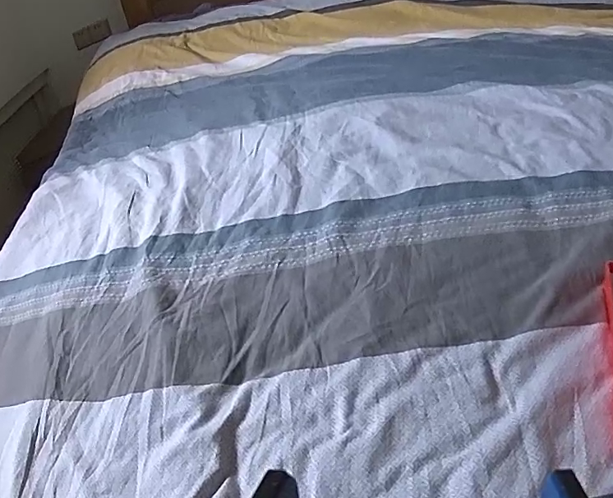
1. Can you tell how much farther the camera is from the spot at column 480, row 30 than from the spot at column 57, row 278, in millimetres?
about 418 mm
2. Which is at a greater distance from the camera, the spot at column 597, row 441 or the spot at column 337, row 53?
the spot at column 337, row 53
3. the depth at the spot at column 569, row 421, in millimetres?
about 371 mm
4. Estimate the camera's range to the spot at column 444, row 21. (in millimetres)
about 1208 mm
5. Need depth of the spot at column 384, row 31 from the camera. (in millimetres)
about 1221 mm
